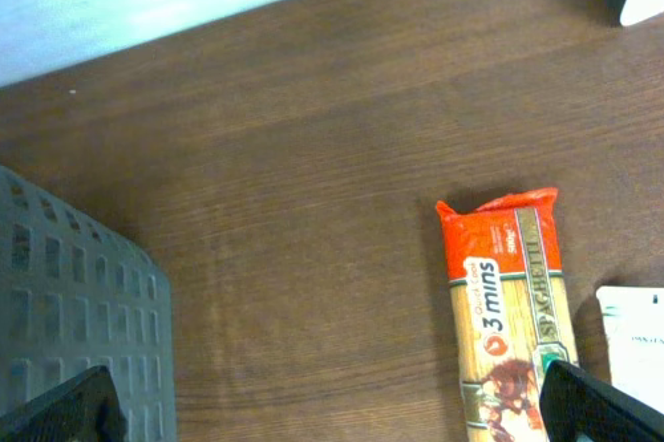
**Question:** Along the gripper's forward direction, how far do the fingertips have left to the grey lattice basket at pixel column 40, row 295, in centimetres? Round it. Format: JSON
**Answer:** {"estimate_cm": 12}

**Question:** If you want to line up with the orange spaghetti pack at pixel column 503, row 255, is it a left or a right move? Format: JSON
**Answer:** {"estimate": "right"}

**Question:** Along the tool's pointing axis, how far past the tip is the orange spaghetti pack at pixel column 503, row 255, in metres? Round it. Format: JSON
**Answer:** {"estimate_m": 0.22}

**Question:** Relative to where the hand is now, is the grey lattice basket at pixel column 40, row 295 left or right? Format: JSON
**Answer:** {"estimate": "left"}

